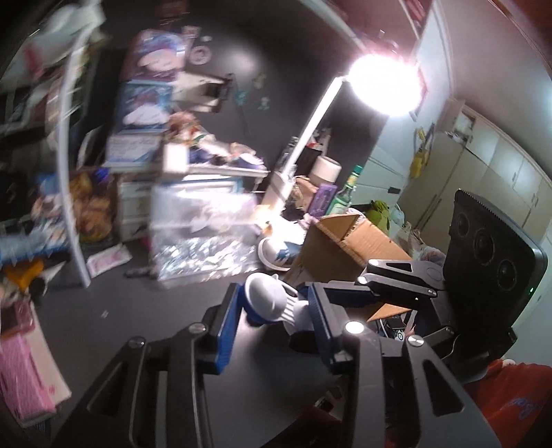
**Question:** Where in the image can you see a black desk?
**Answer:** (155, 310)

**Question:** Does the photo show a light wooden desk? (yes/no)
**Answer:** No.

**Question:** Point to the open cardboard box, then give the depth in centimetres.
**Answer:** (345, 248), 25.2 cm

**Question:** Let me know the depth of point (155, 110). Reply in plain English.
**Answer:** From where the picture was taken, point (155, 110) is about 25.8 cm away.

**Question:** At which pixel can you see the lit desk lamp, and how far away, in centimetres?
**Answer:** (301, 144), 50.7 cm

